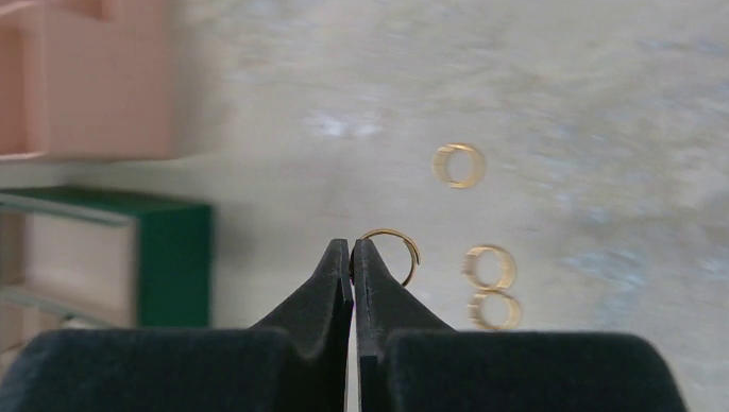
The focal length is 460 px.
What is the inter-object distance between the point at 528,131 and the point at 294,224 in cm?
14.1

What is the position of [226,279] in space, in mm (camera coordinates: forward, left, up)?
(304, 91, -49)

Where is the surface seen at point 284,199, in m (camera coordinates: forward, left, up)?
(0.278, 0.048, 0.004)

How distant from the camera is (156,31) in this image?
0.30m

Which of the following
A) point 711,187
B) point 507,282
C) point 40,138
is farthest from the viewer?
point 40,138

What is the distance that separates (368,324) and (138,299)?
0.740 feet

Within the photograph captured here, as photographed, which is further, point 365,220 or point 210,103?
point 210,103

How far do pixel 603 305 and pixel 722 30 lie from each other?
0.12 m

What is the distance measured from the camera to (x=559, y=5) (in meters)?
0.20

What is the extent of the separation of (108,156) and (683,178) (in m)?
0.30

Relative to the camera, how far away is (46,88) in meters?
0.24

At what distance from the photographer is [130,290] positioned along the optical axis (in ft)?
0.85

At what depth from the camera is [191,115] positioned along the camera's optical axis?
12.21 inches

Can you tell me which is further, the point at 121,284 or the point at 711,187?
the point at 121,284

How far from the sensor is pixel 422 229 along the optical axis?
23.9cm

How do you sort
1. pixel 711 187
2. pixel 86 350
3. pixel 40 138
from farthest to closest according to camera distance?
pixel 40 138, pixel 711 187, pixel 86 350

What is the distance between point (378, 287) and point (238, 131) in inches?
8.60

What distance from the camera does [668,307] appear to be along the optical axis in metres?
0.19

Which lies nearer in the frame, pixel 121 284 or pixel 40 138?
pixel 40 138

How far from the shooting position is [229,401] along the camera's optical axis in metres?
0.03

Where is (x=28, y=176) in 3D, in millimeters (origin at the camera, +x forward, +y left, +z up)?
(407, 303, 26)

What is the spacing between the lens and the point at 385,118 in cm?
24.5

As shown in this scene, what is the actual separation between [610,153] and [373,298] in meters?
0.15
